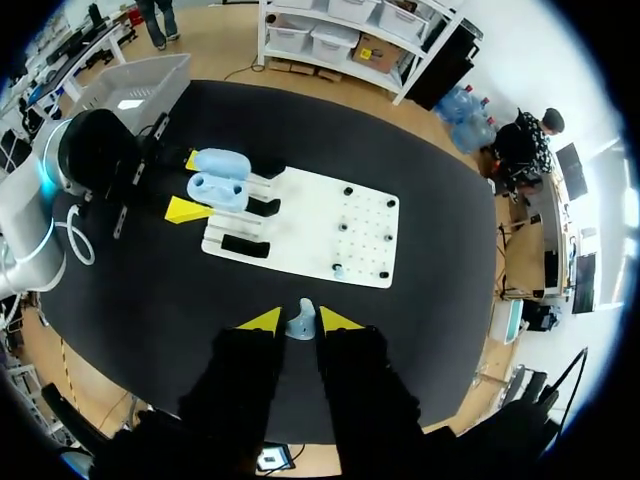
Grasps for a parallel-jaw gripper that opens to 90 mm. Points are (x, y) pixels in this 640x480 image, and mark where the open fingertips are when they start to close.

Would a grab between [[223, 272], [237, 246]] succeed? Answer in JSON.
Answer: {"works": false, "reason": "finger_hits_object"}

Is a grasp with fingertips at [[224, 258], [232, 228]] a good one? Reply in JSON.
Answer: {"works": true}

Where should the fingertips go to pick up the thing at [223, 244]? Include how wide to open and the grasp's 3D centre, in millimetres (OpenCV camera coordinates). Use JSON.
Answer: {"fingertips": [[243, 262], [250, 233]], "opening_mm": 42, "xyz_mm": [-83, 20, 280]}

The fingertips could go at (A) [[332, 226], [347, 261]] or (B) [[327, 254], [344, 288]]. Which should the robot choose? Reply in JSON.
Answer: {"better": "B", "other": "misses"}

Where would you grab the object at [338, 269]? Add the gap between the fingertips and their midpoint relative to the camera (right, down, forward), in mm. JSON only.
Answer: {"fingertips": [[325, 267], [346, 274]], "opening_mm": 32, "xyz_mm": [40, 54, 298]}

